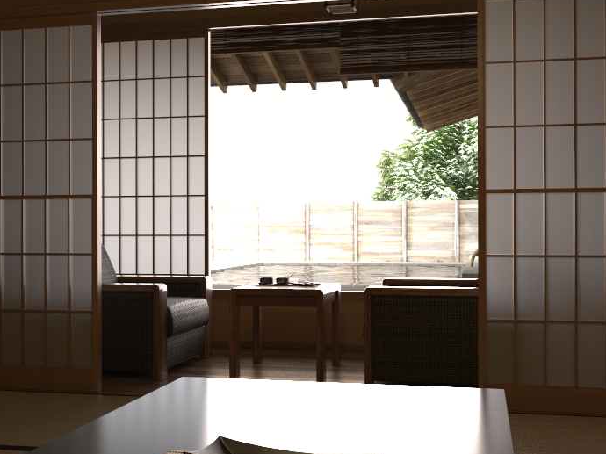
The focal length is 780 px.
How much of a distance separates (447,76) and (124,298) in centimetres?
431

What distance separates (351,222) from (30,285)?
18.5 feet

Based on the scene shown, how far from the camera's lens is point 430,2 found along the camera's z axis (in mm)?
5248

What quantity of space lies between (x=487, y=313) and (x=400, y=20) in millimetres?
2401

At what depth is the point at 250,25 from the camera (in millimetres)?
5525

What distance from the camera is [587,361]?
20.2 ft

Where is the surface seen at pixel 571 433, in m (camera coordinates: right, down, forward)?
(1.08, 0.83, 3.12)

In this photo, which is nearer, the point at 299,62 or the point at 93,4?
the point at 93,4

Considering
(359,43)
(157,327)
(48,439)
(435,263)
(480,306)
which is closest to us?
(48,439)

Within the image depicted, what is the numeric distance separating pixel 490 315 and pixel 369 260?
209 inches

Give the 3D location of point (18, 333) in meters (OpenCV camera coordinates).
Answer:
(-2.58, 0.96, 7.10)

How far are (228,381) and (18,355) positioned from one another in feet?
16.9

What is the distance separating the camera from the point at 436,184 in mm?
15430

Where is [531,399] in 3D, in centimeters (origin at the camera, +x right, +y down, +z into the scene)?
(103, 78, 350)

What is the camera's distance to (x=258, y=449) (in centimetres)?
154

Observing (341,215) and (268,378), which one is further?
(341,215)

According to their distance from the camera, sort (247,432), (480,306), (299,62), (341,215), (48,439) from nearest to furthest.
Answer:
1. (247,432)
2. (48,439)
3. (480,306)
4. (299,62)
5. (341,215)

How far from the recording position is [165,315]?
4351 millimetres

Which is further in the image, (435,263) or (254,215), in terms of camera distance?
(254,215)

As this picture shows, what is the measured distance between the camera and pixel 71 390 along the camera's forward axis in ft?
13.1

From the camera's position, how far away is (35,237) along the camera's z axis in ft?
24.7

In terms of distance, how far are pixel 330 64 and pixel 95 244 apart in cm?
358

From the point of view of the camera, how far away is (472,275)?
20.2 ft
